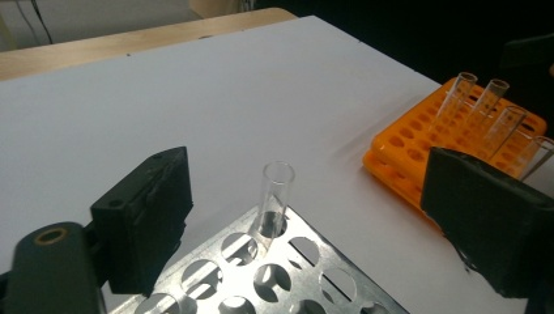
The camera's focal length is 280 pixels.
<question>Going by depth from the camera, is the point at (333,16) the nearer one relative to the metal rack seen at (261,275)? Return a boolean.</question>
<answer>false</answer>
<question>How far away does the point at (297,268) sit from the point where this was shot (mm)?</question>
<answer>143 mm.</answer>
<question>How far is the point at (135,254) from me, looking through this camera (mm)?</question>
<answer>Around 67 mm.</answer>
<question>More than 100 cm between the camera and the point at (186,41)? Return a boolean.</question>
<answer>false</answer>
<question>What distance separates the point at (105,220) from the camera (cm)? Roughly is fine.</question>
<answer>I'd say 6 cm.</answer>
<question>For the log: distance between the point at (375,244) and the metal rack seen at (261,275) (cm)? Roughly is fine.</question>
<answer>14 cm</answer>
